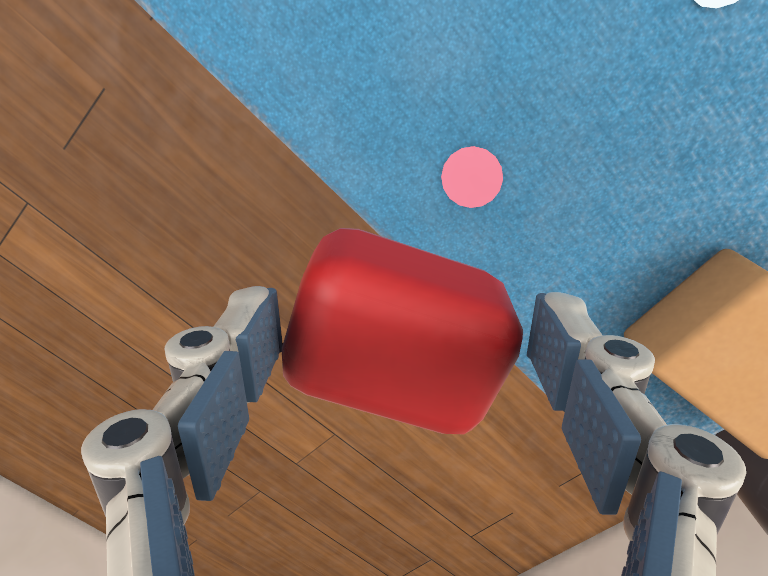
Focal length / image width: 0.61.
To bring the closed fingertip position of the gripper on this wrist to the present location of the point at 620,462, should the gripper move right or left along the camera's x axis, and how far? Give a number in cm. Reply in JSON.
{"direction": "right", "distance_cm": 4.0}

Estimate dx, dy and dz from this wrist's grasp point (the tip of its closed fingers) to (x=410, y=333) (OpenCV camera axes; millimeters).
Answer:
(1, -3, -6)

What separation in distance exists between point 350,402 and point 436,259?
53 mm

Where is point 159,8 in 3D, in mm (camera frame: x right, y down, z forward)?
(-127, -158, 270)

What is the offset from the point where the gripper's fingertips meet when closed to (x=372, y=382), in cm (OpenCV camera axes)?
(-0.9, 1.2, 0.2)

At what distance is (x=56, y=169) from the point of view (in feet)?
3.602

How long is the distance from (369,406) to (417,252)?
0.051 meters

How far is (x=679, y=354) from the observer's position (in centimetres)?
30.2

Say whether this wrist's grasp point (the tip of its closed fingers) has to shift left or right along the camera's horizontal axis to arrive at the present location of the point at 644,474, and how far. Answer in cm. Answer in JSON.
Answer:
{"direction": "right", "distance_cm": 4.3}

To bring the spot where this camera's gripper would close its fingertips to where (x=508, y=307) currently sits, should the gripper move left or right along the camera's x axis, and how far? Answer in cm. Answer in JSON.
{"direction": "right", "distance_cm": 3.1}

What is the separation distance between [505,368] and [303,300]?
6.2 cm

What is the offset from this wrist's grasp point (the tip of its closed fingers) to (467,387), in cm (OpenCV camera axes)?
(1.9, 1.4, 0.2)

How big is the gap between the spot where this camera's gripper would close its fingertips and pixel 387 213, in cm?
19.1

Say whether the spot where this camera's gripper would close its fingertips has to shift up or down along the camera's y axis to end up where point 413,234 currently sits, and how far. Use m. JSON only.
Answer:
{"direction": "up", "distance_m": 0.052}

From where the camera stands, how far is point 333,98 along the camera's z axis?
28.7cm

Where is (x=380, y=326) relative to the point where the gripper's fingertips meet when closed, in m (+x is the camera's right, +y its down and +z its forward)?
(-0.007, -0.005, -0.007)

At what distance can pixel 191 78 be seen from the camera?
1000 mm

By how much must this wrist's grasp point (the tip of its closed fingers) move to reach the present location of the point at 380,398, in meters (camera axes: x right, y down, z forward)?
(-0.007, 0.018, 0.005)

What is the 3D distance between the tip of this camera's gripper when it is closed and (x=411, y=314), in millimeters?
11

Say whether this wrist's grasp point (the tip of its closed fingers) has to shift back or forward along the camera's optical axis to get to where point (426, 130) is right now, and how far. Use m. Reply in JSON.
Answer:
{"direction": "forward", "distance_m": 0.155}
